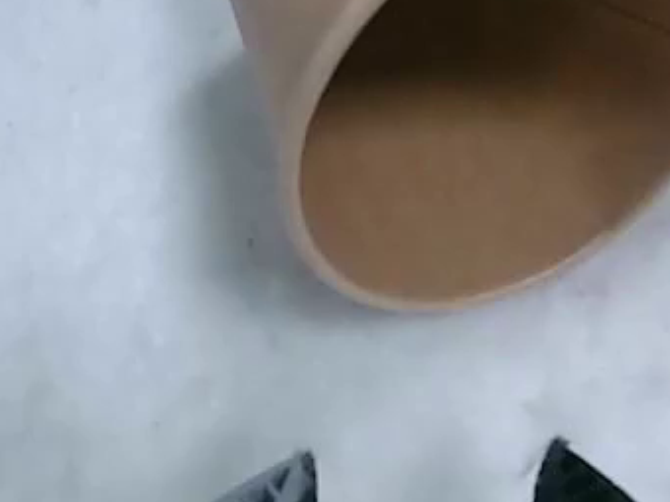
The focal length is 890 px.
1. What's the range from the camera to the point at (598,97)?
16.3 centimeters
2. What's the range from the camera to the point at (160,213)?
18.9 centimeters
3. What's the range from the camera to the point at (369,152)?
17.5 centimeters
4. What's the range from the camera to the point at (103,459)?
17.0 centimeters
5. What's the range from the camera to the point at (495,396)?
15.2 centimeters
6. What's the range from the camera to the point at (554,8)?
17.2 centimeters
